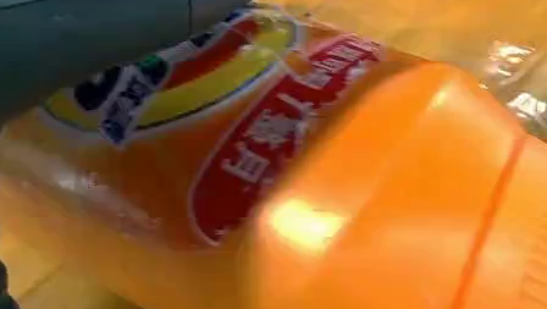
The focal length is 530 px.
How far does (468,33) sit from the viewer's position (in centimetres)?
23.5

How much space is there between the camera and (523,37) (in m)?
0.227

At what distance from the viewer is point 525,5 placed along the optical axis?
244 millimetres

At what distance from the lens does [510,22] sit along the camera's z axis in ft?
0.774

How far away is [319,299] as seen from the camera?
0.094 metres

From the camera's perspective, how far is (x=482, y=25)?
0.238m

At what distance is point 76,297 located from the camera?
17.4 cm

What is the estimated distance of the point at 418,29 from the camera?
24.2cm
